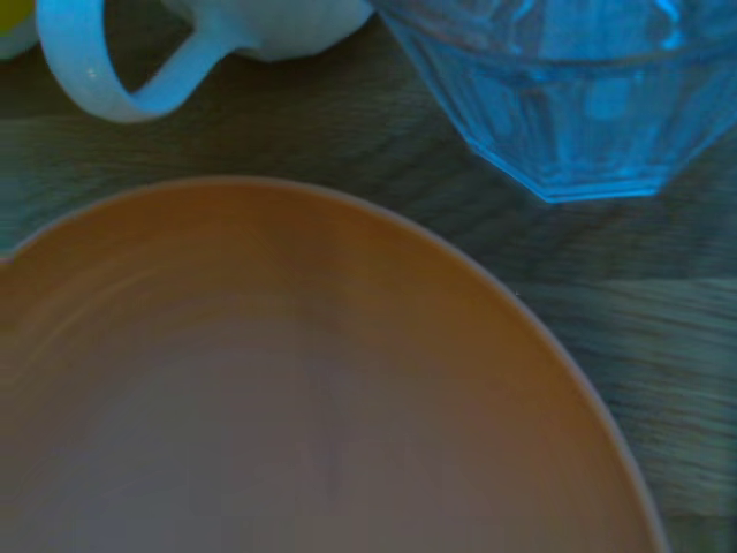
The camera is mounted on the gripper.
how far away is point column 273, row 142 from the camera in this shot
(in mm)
189 millimetres
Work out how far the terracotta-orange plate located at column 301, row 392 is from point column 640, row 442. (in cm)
8.1 centimetres
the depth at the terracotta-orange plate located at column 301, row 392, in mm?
175 millimetres
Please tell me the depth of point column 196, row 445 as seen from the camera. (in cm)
18.1 centimetres
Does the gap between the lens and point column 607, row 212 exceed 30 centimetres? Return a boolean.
false
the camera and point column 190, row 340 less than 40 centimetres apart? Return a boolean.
true
